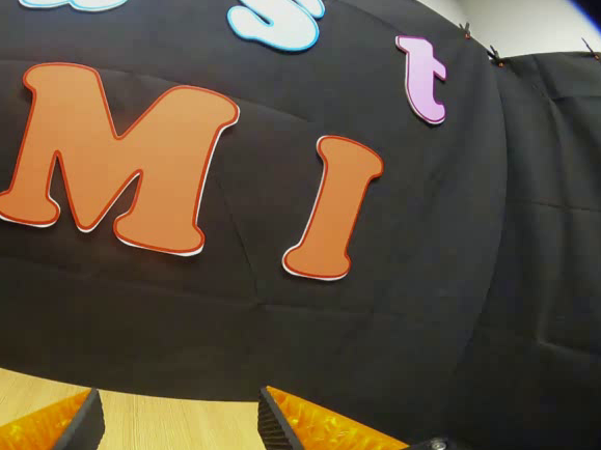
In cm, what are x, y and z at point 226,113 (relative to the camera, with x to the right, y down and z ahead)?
(-10.7, -20.6, 50.4)

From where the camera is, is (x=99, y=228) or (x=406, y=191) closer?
(x=99, y=228)

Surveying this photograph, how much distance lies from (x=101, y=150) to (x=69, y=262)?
0.693 ft

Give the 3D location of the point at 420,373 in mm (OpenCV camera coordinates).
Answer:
(391, 455, 840)

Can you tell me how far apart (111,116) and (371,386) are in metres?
0.875

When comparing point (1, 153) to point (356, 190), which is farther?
point (356, 190)

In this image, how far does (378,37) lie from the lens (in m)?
0.662

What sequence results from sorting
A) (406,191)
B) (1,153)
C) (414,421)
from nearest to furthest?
(1,153) → (406,191) → (414,421)

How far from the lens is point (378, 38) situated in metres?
0.662

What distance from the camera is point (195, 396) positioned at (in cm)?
58.1

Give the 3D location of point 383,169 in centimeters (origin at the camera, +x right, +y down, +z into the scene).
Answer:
(18.0, -12.8, 67.5)

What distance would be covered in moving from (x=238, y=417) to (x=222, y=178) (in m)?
0.544

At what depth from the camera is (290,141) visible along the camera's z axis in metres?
0.566

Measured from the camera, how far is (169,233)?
1.591 ft

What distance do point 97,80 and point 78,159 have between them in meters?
0.153

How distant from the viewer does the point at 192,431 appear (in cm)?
48.3

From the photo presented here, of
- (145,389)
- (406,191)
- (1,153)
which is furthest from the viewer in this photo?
(406,191)

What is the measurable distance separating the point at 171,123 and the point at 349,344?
0.611 meters

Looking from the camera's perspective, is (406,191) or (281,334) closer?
(281,334)

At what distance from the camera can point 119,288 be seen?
0.467 meters

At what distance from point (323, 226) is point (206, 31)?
451mm

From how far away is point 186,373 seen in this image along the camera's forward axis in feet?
1.825

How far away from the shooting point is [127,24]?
1.391ft
